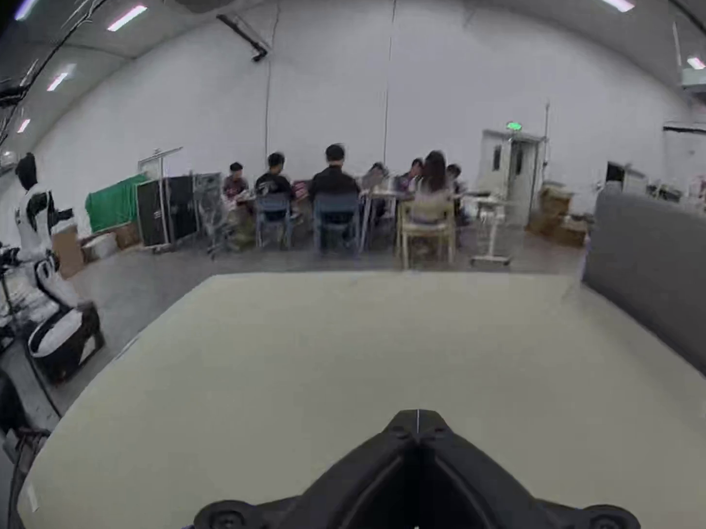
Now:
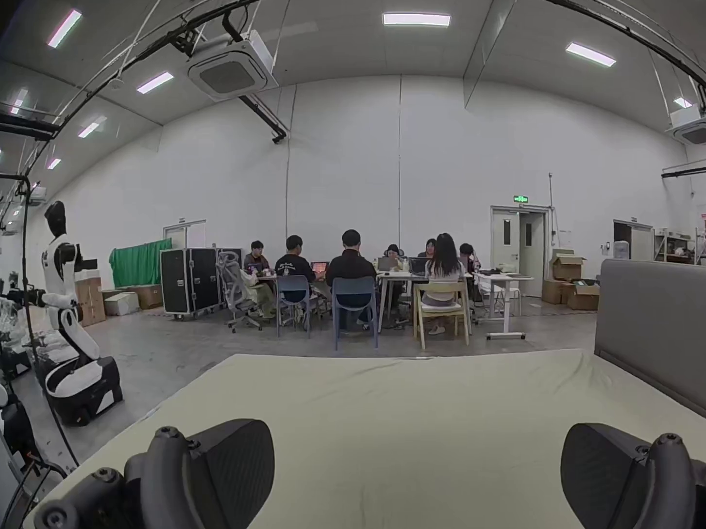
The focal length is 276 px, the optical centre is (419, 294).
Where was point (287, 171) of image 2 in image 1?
[267, 90]
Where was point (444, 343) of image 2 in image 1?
[427, 263]
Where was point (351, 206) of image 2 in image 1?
[337, 124]
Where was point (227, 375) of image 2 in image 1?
[205, 296]
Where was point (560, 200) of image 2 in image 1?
[555, 133]
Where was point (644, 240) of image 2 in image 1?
[636, 186]
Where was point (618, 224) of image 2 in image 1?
[612, 166]
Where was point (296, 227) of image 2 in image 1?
[277, 146]
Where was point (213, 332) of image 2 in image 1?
[193, 261]
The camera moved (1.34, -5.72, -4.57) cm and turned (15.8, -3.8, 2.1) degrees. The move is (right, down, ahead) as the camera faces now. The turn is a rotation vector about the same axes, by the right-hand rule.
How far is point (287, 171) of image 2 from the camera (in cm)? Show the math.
Match in image 1: (267, 90)
Lens distortion: too large to triangulate
Estimated depth ≈ 546.5 cm
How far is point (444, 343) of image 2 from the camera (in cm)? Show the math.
Match in image 1: (427, 263)
Lens distortion: small
Without the rotation = (427, 263) rotated by (-15.8, 3.8, -2.1) degrees = (446, 339)
Shift in y = 339 − 343 = -4 px, too small to triangulate
Estimated depth ≈ 317.8 cm
